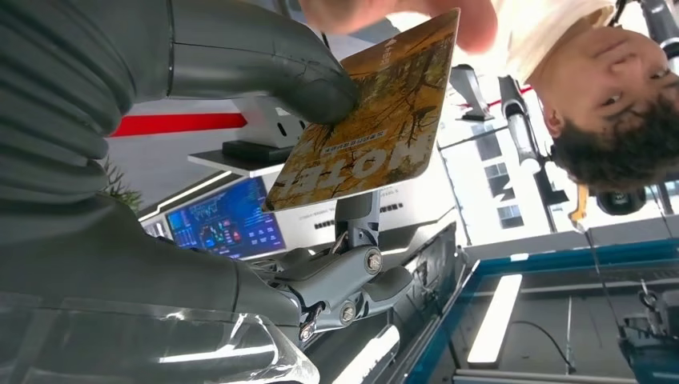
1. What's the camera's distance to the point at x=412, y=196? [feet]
Roughly 17.2 feet
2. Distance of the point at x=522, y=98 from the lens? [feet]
Roughly 5.4 feet
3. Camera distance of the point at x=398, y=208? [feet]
Roughly 17.7 feet
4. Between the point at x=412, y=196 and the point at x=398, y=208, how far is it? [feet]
Roughly 1.0 feet
